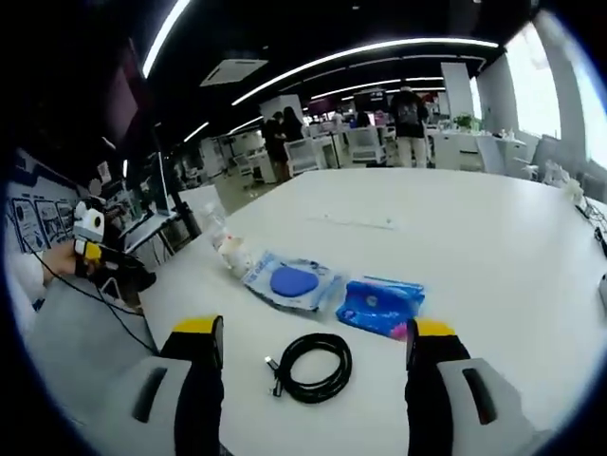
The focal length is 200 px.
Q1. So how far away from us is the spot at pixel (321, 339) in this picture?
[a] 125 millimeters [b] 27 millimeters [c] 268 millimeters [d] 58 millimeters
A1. c

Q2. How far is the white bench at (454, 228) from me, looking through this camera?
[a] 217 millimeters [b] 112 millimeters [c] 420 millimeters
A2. c

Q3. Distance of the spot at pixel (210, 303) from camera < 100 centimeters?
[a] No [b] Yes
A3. b

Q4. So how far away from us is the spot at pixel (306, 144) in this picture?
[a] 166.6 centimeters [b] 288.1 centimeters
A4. b

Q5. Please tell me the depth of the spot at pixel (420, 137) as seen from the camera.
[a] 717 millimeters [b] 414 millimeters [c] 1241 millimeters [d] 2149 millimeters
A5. d

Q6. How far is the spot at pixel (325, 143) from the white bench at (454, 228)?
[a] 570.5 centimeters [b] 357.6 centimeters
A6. b

